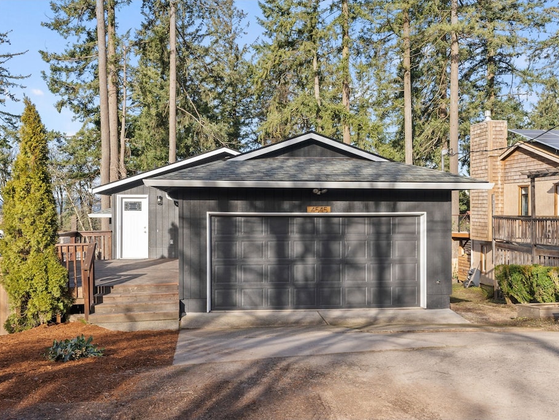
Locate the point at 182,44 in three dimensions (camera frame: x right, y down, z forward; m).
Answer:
(-5.34, -9.12, 26.56)

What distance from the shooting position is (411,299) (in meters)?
10.7

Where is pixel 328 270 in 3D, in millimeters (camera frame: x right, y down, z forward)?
(1050, 1305, 10479)

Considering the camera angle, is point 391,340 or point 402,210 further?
point 402,210

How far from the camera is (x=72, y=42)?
86.5 ft

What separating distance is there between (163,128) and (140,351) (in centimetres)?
2131

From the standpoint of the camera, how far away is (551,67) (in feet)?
95.8

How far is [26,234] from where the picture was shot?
8.92 meters

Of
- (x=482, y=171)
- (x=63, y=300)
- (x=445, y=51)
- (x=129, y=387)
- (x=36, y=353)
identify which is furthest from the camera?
(x=445, y=51)

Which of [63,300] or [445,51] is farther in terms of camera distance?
[445,51]

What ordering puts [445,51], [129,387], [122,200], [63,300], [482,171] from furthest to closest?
[445,51] > [482,171] > [122,200] > [63,300] > [129,387]

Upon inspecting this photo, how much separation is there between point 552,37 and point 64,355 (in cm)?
3088

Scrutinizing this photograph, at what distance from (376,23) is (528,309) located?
17.9 metres

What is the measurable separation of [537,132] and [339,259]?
12.2 m

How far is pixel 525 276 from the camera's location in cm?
1218

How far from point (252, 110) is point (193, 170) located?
22211 millimetres

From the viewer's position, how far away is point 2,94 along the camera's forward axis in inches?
1308

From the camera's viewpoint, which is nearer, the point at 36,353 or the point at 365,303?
the point at 36,353

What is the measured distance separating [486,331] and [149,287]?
6.66m

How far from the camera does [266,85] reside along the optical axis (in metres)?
26.3

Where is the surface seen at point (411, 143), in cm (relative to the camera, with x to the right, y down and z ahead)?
(662, -334, 2446)

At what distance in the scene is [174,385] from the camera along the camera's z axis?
5678 millimetres

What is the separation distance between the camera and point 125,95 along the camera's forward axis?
1209 inches
